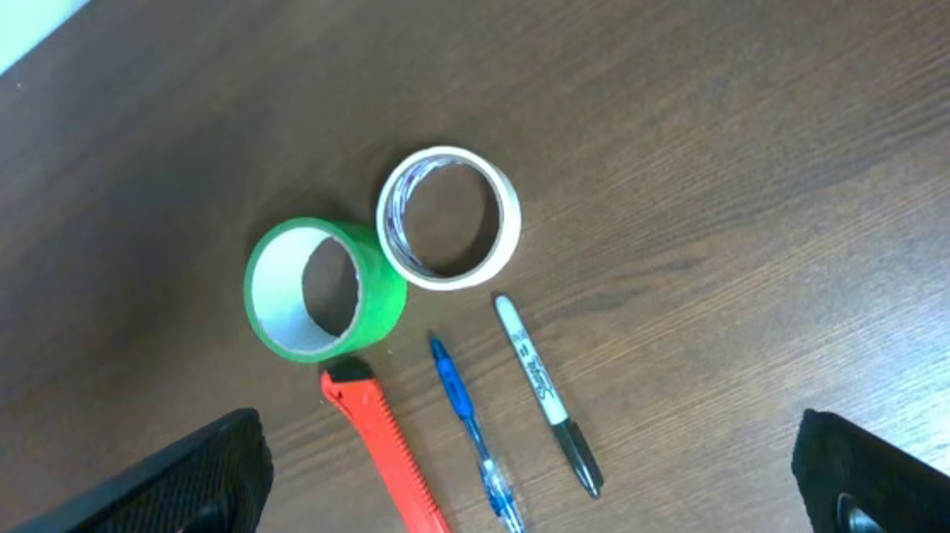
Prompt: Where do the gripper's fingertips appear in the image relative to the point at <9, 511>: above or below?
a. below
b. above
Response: b

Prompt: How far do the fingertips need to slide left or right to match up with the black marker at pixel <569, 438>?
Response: Right 1.9 cm.

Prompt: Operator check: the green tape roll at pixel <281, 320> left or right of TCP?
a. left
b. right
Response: a

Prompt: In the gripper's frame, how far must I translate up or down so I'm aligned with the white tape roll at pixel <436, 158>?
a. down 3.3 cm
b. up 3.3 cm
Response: a

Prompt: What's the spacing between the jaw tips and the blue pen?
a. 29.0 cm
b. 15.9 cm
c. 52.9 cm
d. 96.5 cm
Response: a

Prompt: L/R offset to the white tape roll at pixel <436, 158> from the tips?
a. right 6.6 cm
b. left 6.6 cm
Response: b

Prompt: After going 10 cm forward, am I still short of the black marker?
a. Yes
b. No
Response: a

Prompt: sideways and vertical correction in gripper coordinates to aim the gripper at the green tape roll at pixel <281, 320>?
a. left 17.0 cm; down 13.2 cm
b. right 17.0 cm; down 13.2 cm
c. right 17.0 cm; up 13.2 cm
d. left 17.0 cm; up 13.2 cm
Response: a

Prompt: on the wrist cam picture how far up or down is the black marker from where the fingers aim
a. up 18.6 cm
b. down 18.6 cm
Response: b

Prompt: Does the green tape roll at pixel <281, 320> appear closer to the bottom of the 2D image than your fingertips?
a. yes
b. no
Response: b

